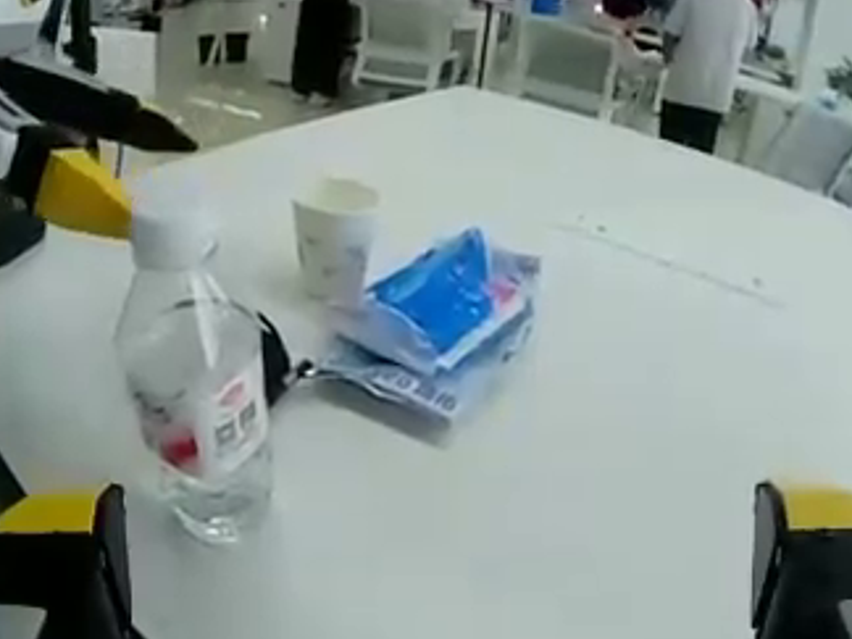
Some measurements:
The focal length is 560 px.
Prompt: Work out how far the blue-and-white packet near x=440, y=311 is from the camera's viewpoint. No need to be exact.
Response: The depth is 38 cm.

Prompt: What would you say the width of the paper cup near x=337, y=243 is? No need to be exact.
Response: Somewhere near 6 cm.

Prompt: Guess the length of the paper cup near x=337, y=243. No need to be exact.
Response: 10 cm.

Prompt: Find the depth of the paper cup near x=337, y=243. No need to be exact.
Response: The paper cup near x=337, y=243 sits about 42 cm away.

